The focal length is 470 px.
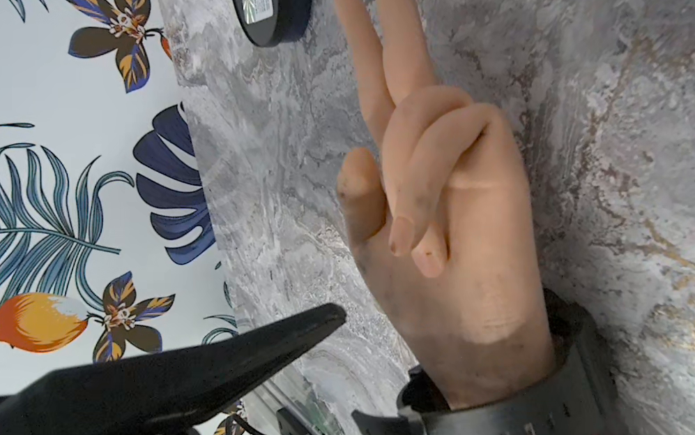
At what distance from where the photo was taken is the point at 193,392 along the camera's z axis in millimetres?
158

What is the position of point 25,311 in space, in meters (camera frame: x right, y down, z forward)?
(-0.376, 0.107, 0.650)

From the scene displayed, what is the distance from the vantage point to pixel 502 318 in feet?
0.494

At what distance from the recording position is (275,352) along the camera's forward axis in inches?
6.54

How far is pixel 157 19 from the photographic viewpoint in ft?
2.226

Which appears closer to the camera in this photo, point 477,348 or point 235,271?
point 477,348

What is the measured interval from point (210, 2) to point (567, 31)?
381 mm

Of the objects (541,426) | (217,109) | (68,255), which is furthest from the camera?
(68,255)

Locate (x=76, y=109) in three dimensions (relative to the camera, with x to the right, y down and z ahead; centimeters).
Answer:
(-31.9, -12.1, 65.2)

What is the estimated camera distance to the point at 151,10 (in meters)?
0.672

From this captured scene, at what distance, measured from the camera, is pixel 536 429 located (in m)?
0.141

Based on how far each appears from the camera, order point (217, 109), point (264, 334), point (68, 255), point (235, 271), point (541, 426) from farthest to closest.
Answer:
point (68, 255), point (235, 271), point (217, 109), point (264, 334), point (541, 426)

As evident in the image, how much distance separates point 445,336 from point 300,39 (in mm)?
224

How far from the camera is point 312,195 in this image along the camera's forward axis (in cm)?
36.2

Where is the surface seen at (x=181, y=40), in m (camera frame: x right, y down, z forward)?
(-0.176, -0.183, 0.574)

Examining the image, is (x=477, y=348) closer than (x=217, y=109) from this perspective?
Yes

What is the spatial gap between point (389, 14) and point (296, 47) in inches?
6.23

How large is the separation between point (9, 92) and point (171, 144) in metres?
0.169

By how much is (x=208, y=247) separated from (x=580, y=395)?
25.59 inches

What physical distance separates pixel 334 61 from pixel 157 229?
0.491 metres

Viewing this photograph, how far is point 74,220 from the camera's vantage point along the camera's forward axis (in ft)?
2.174

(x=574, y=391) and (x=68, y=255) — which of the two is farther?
(x=68, y=255)

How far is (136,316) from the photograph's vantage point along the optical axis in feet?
2.305
